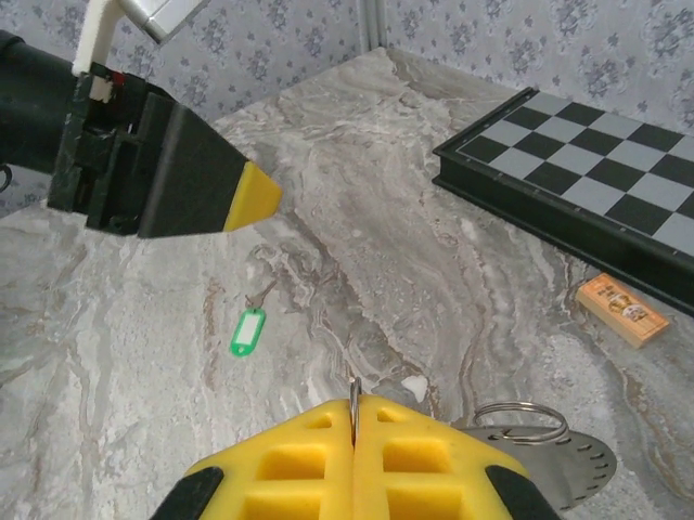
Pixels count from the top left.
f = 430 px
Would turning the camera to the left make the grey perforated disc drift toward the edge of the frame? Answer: Yes
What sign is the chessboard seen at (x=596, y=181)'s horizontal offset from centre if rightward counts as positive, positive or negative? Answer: Positive
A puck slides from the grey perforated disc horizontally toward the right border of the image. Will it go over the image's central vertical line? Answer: No
